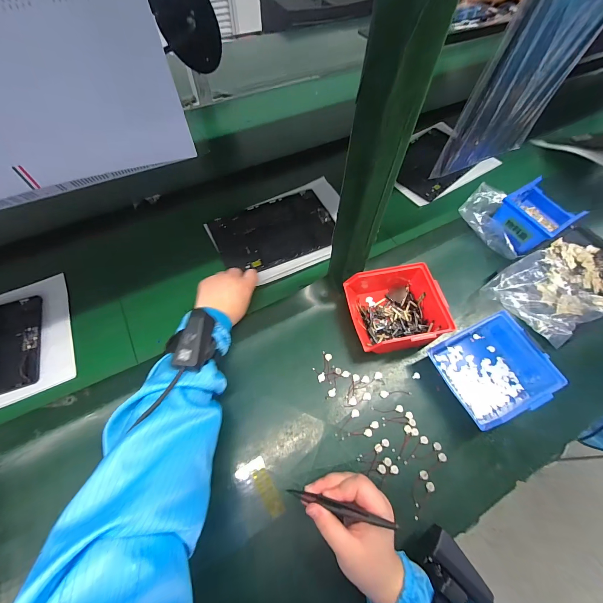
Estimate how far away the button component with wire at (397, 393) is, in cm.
43.2
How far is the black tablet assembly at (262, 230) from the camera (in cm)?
57.1
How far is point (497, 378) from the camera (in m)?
0.389
